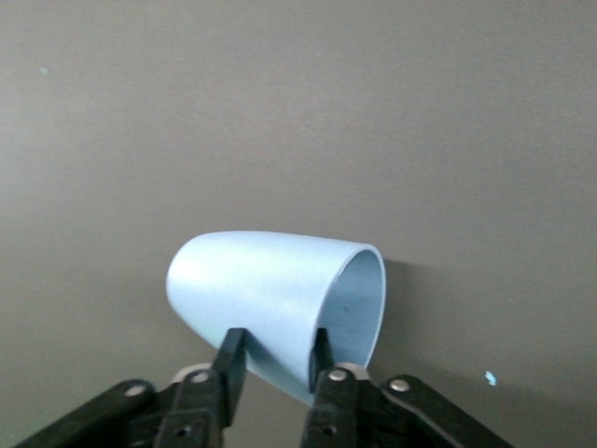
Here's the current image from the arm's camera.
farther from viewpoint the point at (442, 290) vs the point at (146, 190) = the point at (146, 190)
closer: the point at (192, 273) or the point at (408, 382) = the point at (408, 382)
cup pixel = (270, 303)
